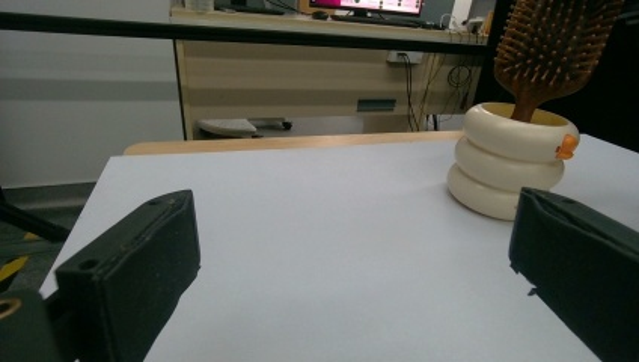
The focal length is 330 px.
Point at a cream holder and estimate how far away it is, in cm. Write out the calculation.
Location: (511, 153)
Endpoints: (495, 216), (523, 122)
Apparent span = √((523 − 495)² + (216 − 122)²) = 98 px
Physical span ≈ 9.2 cm
Distance = focal length × physical span ÷ apparent span = 330 × 9.2 ÷ 98 = 31.0 cm
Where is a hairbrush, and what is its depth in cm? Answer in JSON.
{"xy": [550, 46], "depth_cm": 28.4}
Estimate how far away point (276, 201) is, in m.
0.321
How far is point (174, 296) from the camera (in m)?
0.078
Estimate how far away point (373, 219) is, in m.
0.307
